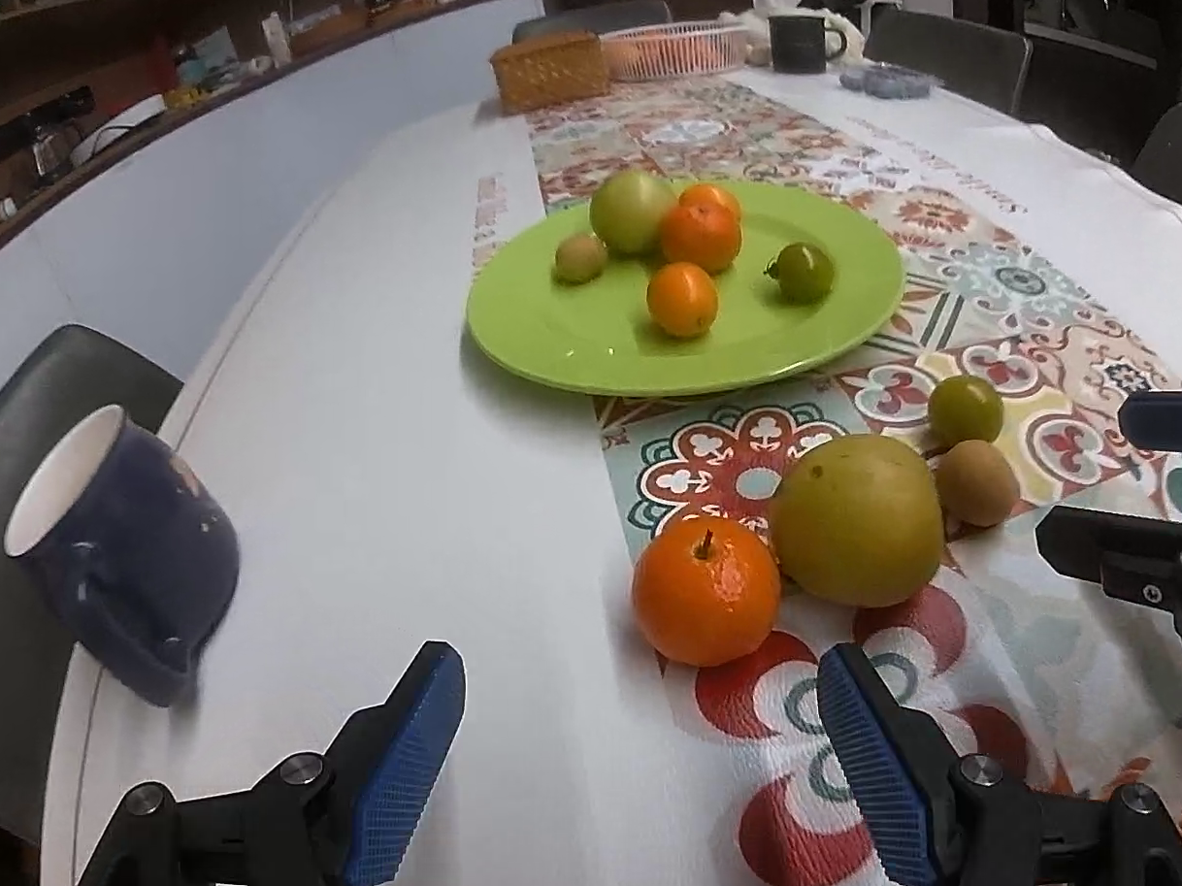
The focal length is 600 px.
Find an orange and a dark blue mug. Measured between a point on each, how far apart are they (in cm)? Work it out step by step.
Orange: at (708, 583), depth ~ 14.5 cm
Dark blue mug: at (126, 531), depth ~ 15.3 cm
Offset across the image ~ 19.9 cm
Depth offset = 15.3 - 14.5 = 0.8 cm
Straight-line distance = sqrt(offset across the image**2 + depth offset**2) = sqrt(19.9**2 + 0.8**2) = 19.9 cm
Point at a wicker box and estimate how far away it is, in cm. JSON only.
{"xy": [541, 71], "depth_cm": 67.5}
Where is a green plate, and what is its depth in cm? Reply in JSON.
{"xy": [590, 338], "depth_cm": 27.2}
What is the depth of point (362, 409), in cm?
27.8
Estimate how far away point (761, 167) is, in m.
0.417
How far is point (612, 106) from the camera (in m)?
0.651
